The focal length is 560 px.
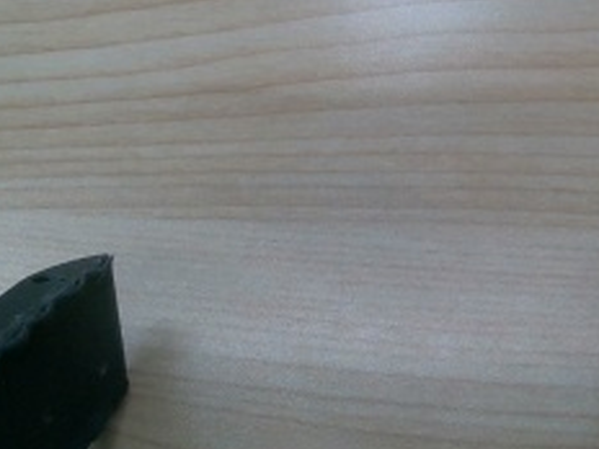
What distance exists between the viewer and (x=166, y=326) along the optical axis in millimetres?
103

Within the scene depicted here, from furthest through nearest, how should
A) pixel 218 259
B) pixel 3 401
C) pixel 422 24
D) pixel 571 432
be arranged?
pixel 422 24 → pixel 218 259 → pixel 571 432 → pixel 3 401

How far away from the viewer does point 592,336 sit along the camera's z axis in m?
0.095

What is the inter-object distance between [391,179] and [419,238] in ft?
0.047

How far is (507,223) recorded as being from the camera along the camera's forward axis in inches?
4.20

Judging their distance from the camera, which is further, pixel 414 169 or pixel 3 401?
pixel 414 169

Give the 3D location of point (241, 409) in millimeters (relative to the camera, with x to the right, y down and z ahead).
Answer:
(-10, 31, 95)

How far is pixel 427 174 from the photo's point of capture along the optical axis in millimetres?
113

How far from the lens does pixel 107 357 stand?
8.1 centimetres

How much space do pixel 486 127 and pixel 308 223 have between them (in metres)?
0.044

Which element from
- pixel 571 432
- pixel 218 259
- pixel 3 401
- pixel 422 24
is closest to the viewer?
pixel 3 401

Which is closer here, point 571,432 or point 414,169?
point 571,432

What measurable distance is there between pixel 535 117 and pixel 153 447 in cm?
9.9

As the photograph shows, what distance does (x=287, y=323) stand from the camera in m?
0.101

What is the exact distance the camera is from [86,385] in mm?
76

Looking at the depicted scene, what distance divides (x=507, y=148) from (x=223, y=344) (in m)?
0.069

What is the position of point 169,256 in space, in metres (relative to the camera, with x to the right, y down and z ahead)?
(-0.025, 0.006, 0.110)

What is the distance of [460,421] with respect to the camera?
9.0cm

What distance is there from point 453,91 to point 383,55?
0.019m

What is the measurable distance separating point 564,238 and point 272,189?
58 millimetres

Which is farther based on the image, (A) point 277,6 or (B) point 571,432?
(A) point 277,6

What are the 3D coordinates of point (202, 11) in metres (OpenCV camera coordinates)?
(-0.023, -0.051, 0.139)

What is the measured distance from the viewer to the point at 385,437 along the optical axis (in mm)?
91
